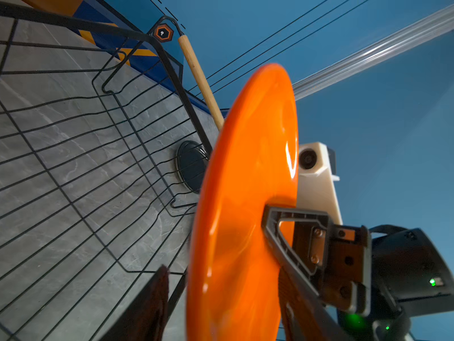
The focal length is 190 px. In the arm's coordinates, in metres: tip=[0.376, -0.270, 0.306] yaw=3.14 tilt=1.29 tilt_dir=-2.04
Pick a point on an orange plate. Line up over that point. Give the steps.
Orange plate: at (223, 290)
Spot straight below the gripper: (223, 277)
Gap right in the picture ≈ 0.000 m
Gap up in the picture ≈ -0.005 m
Picture right, in the arm's axes = (cos(yaw), sin(yaw)) = (cos(3.14), sin(3.14)) = (-1.000, 0.002)
Picture up, in the arm's axes = (-sin(yaw), cos(yaw)) = (-0.002, -1.000)
Move = gap right × picture right + gap up × picture up = 0.000 × (-1.000, 0.002) + (-0.005) × (-0.002, -1.000) = (0.000, 0.005) m
New position = tip + move = (0.376, -0.270) + (0.000, 0.005) = (0.376, -0.265) m
Length of the move = √(0.000² + 0.005²) = 0.005 m
Lined up before the move (within 0.02 m)? 0.005 < 0.02, so yes
